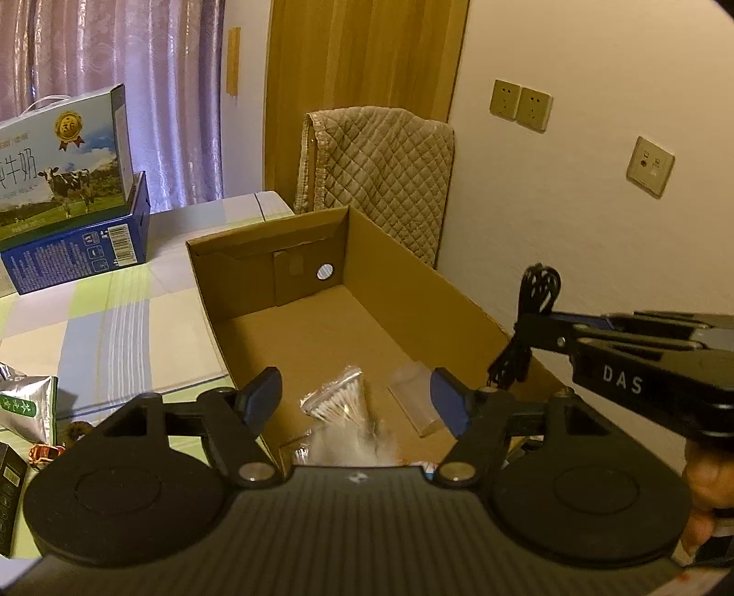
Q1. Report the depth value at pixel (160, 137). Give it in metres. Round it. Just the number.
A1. 1.16

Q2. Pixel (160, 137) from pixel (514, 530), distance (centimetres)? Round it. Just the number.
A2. 156

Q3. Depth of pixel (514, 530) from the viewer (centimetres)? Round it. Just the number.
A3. 4

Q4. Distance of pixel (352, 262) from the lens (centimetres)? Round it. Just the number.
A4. 46

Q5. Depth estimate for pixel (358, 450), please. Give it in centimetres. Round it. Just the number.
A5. 28

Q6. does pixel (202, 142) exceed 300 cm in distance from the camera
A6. Nope

